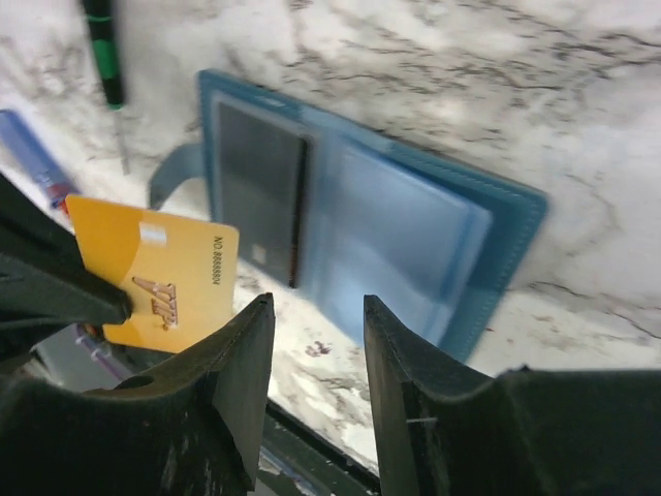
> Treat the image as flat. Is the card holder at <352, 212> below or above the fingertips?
Above.
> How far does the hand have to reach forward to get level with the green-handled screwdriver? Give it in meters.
0.141m.
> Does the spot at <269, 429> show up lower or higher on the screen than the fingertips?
Lower.
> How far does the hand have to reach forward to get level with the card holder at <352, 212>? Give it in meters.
0.038m.
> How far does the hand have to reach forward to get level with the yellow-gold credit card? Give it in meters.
0.008m.
